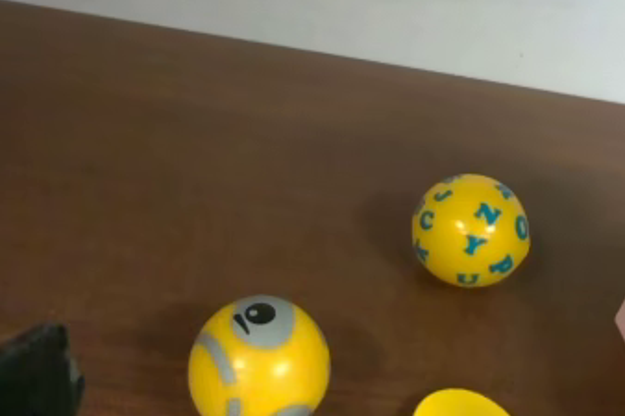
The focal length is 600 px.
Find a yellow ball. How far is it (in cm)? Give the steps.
Position in the image: (261, 352)
Edge pixels: (199, 408), (317, 329)
Apparent span = sqrt((317 - 199)^2 + (408 - 329)^2) = 142 px
Actual span: about 5.5 cm
Depth = focal length * actual span / apparent span = 600 * 5.5 / 142 = 23.2 cm
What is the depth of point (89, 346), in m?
0.28
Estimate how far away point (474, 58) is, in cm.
61.4
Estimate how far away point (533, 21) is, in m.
0.59
